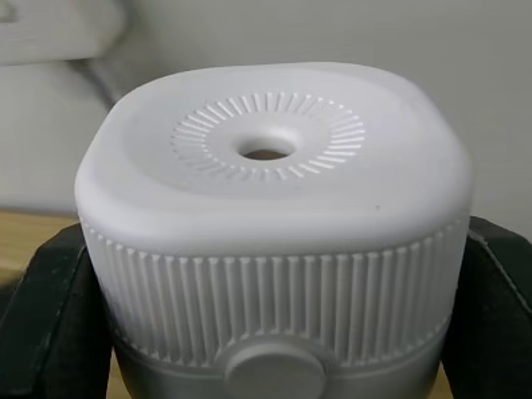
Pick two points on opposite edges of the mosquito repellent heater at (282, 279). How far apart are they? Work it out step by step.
Physical size ≈ 4.9 cm
Edges: (98, 279), (458, 279)
Apparent size = 458 - 98 = 360 px
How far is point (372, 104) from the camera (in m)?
0.09
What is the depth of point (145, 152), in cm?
7.7
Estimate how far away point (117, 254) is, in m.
0.07
